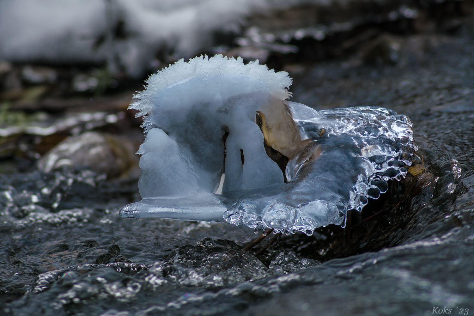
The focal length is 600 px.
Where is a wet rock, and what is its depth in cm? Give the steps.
Location: (92, 154)
Edge pixels: (39, 159), (133, 153)
Apparent size = sqrt((133 - 39)**2 + (159 - 153)**2) = 94 px
Actual size ~ 11.0 cm
Depth = focal length * actual size / apparent size = 600 * 11.0 / 94 = 70.2 cm
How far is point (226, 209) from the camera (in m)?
0.31
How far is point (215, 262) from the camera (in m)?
0.33
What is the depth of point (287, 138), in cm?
34.6
